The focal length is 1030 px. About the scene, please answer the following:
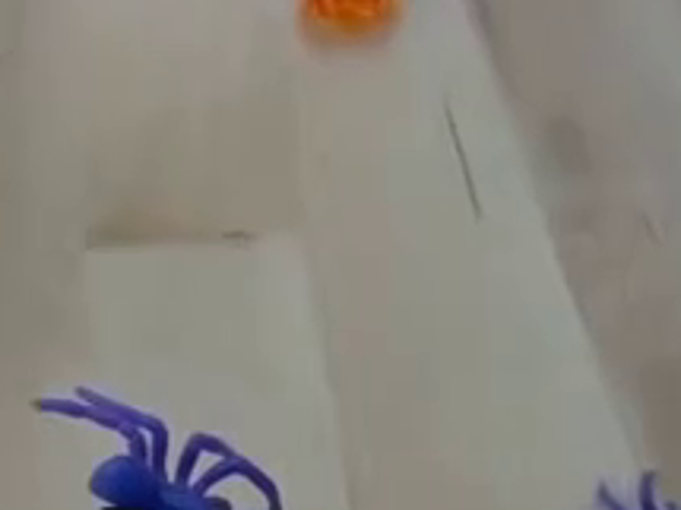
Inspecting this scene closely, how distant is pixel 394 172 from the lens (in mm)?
221

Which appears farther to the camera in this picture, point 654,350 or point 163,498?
point 654,350

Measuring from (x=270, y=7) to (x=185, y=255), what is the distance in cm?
8.2

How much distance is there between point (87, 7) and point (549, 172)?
0.121 m

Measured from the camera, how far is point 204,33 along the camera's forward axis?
0.833 ft

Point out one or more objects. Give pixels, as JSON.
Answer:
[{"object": "small purple spider", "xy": [150, 470]}]

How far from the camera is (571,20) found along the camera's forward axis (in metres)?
0.256

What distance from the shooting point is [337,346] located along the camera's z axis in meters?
0.190

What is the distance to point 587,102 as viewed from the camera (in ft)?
0.777

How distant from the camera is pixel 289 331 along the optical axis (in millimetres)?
192

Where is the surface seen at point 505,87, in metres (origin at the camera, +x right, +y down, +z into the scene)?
(0.033, -0.035, 0.240)

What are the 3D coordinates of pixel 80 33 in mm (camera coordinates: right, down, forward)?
(-64, -55, 254)

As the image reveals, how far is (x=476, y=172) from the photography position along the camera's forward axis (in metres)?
0.222

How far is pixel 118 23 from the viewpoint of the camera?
0.257 metres

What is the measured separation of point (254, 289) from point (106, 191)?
4.3cm

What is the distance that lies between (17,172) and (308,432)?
92 millimetres

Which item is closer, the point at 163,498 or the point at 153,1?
the point at 163,498

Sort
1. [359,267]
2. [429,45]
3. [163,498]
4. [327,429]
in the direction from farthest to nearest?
[429,45]
[359,267]
[327,429]
[163,498]
